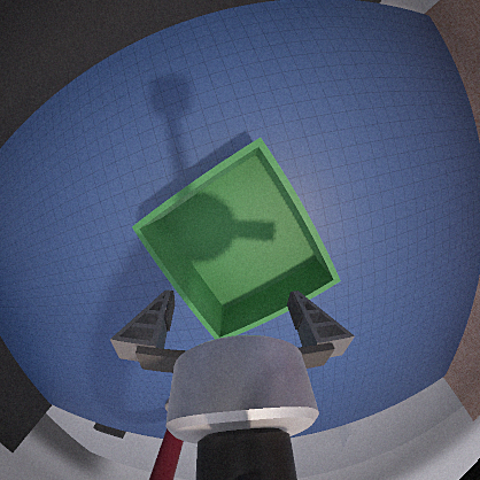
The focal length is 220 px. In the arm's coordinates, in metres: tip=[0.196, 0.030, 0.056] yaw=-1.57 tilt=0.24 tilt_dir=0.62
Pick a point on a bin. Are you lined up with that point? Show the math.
Bin: at (238, 244)
Spot straight below the gripper: (240, 242)
Offset right in the picture ≈ -0.002 m
Offset up in the picture ≈ -0.002 m
Picture right, in the arm's axes = (cos(yaw), sin(yaw)) = (cos(-1.57), sin(-1.57)) = (0.001, -1.000)
Picture up, in the arm's axes = (-sin(yaw), cos(yaw)) = (1.000, 0.001)
Move = offset right · picture right + offset up · picture up = -0.002 · (0.001, -1.000) + (-0.002) · (1.000, 0.001) = (-0.002, 0.002) m
New position = tip + move = (0.196, 0.030) + (-0.002, 0.002) = (0.194, 0.032) m
Length of the move = √((-0.002)² + 0.002²) = 0.003 m
Lined up (within 0.02 m)? 0.003 < 0.02, so yes
